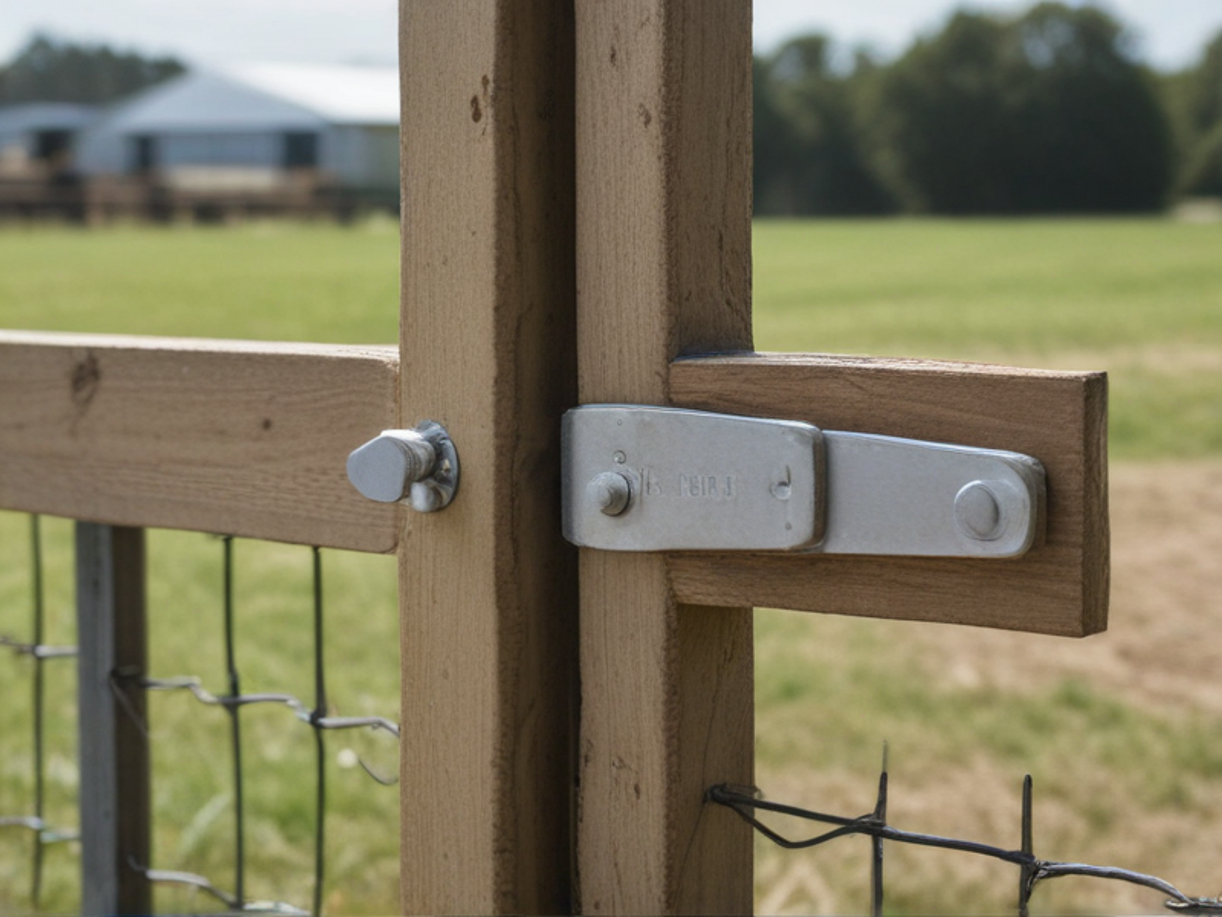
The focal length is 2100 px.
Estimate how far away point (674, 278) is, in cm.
78.0
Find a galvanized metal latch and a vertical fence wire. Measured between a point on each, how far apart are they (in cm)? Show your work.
Galvanized metal latch: at (787, 488), depth ≈ 75.6 cm
Vertical fence wire: at (38, 702), depth ≈ 120.6 cm
Offset across the image ≈ 41.2 cm
Depth offset = 120.6 − 75.6 = 45.0 cm
Straight-line distance = √(offset across the image² + depth offset²) = √(41.2² + 45.0²) = 61.0 cm
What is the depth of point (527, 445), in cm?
80.5
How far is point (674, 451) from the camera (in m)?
0.776
